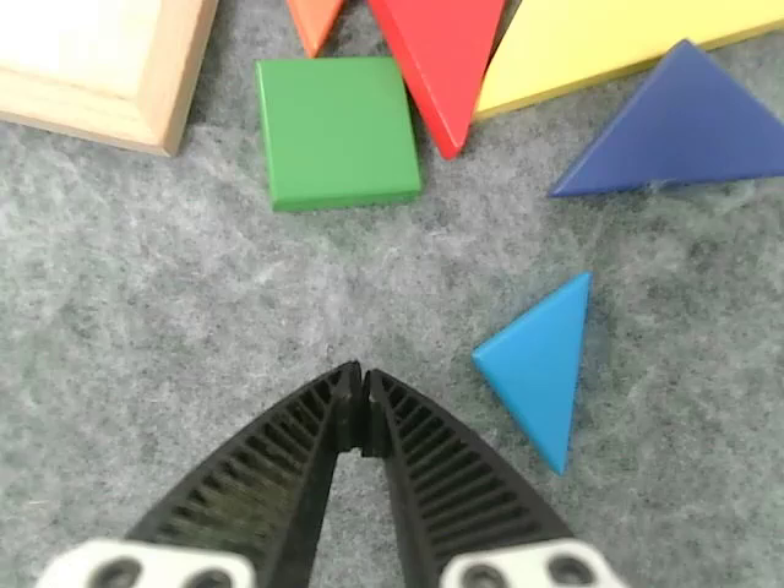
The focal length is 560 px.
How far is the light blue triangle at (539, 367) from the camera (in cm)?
12.8
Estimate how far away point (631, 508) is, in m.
0.135
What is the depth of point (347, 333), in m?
0.136
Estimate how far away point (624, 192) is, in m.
0.141
